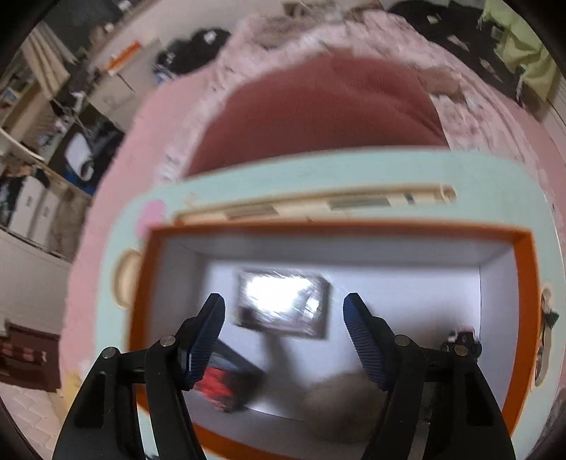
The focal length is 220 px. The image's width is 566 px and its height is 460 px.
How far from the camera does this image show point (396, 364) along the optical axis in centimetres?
6.1

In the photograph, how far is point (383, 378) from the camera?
6.1 centimetres

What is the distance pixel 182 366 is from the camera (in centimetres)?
6.5

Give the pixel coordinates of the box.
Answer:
(524, 283)

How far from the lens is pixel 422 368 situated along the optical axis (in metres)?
0.054

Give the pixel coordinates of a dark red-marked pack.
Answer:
[226, 386]

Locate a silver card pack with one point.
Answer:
(283, 304)

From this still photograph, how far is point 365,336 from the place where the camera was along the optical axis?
8.3 cm

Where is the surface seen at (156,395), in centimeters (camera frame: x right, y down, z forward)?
(-3.9, 4.7, 4.5)

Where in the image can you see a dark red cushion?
(318, 117)

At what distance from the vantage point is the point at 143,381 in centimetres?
6.0

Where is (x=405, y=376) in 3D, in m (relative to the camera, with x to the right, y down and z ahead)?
(0.039, 0.044, 0.053)

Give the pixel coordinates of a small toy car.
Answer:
(463, 340)

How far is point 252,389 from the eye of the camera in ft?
0.490

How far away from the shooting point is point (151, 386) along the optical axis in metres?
0.048
